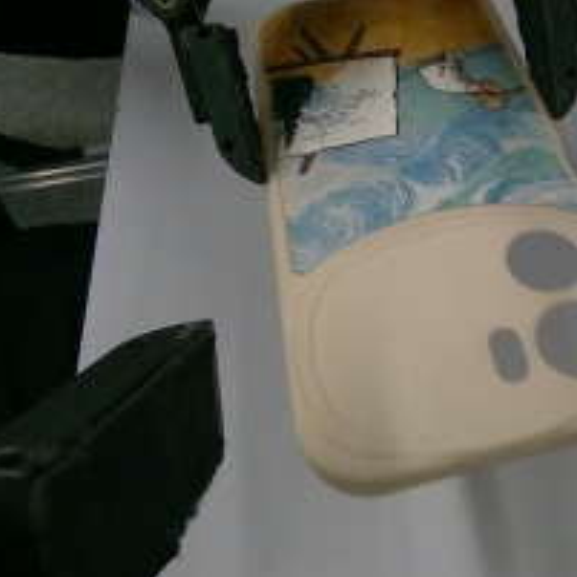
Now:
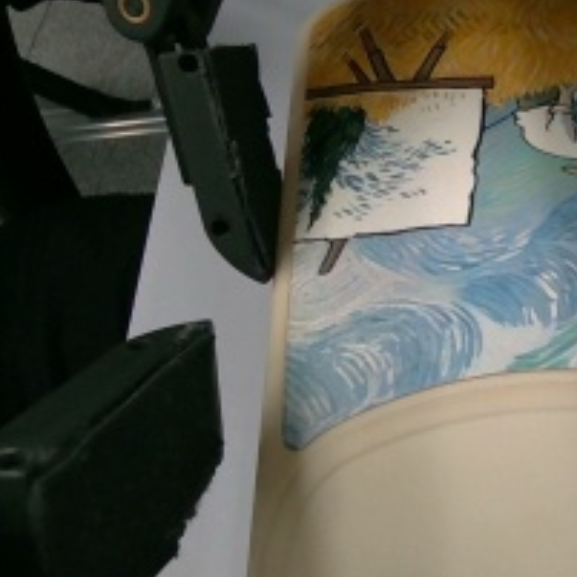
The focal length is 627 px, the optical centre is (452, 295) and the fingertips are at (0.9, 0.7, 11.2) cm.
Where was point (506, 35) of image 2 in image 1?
[405, 23]
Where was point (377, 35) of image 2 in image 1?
[311, 30]
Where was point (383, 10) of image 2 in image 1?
[312, 13]
